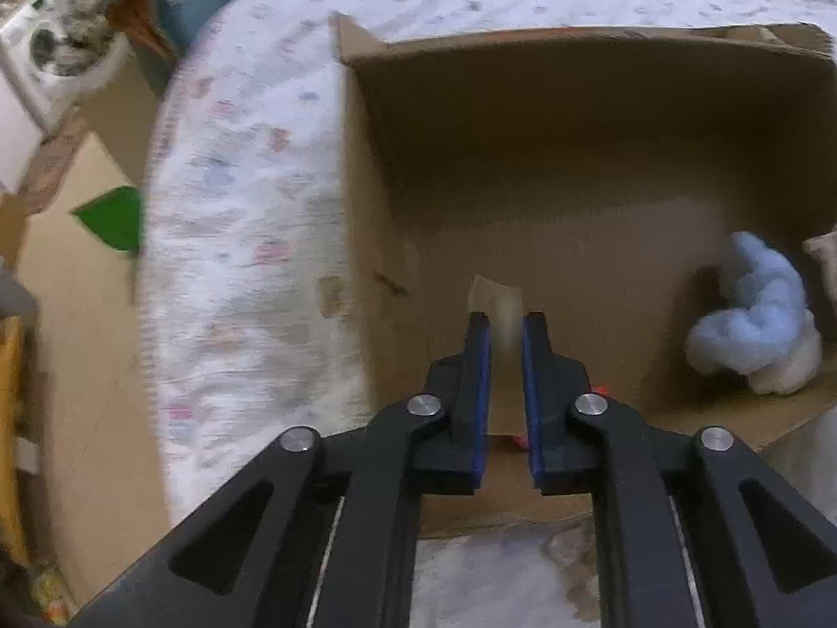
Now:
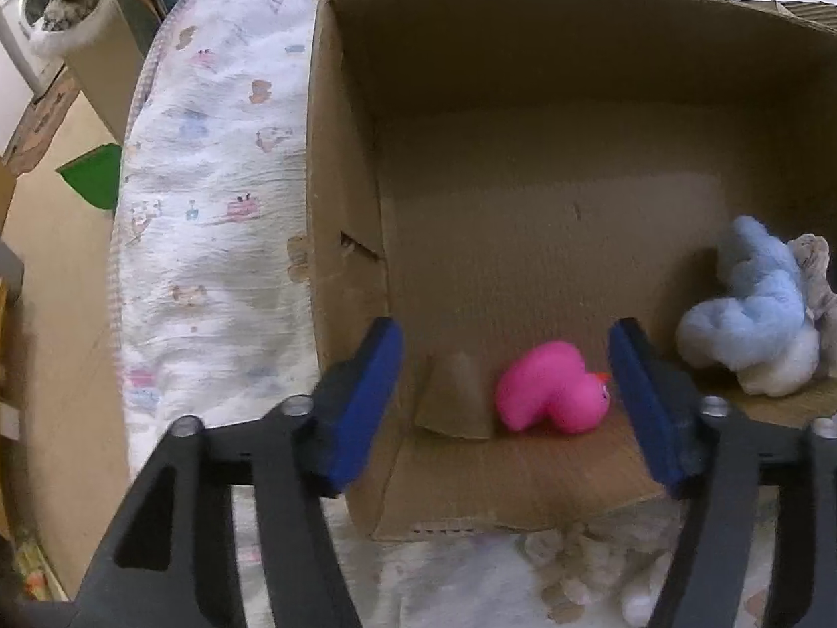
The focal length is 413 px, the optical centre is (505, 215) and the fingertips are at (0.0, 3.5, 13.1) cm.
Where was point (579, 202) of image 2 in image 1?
[586, 233]
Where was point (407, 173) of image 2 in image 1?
[425, 215]
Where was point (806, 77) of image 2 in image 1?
[794, 100]
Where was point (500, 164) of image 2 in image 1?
[510, 203]
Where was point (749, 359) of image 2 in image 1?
[758, 363]
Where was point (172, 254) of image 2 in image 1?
[206, 295]
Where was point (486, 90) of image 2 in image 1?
[491, 137]
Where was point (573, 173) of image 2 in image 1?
[578, 206]
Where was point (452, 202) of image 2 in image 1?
[468, 240]
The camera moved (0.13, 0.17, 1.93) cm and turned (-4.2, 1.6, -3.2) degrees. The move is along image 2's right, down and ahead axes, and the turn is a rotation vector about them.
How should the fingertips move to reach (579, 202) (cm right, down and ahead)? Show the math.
In image 1: (586, 233)
Lens distortion: small
Corrected for the turn = (586, 233) rotated by (4.2, -1.6, 3.2) degrees = (574, 207)
Disparity in x = 574 − 579 = -5 px, too small to triangulate
Depth ≈ 22.3 cm
Right of the camera = (x − centre x) × depth / focal length = (579 − 505) × 22.3 / 413 = 4.0 cm
Down from the camera = (y − centre y) × depth / focal length = (202 − 215) × 22.3 / 413 = -0.7 cm
Offset = (right, down, depth) − fingertips = (4.0, -0.7, 22.3) − (0.0, 3.5, 13.1) = (4.0, -4.2, 9.2) cm
Is that point where the fingertips would close? no
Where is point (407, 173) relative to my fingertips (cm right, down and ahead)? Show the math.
In image 1: (425, 215)
Lens distortion: small
Corrected for the turn = (425, 215) rotated by (4.2, -1.6, 3.2) degrees = (414, 180)
Disparity in x = 414 − 407 = 7 px, too small to triangulate
Depth ≈ 21.5 cm
Right of the camera = (x − centre x) × depth / focal length = (407 − 505) × 21.5 / 413 = -5.1 cm
Down from the camera = (y − centre y) × depth / focal length = (173 − 215) × 21.5 / 413 = -2.2 cm
Offset = (right, down, depth) − fingertips = (-5.1, -2.2, 21.5) − (0.0, 3.5, 13.1) = (-5.1, -5.7, 8.4) cm
Is that point where the fingertips would close? no
